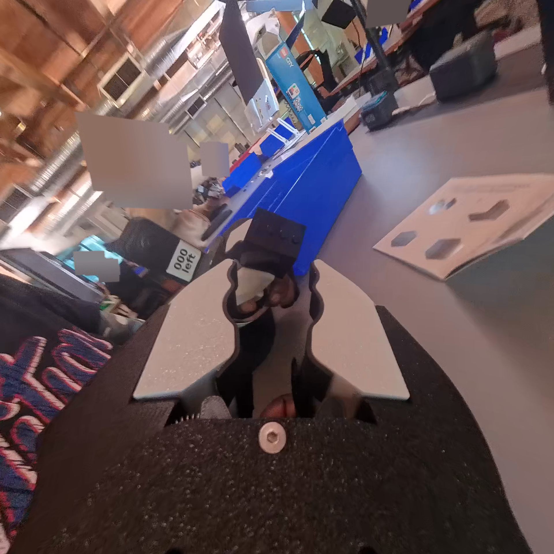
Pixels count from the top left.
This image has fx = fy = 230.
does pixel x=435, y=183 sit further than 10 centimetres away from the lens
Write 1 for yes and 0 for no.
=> 1
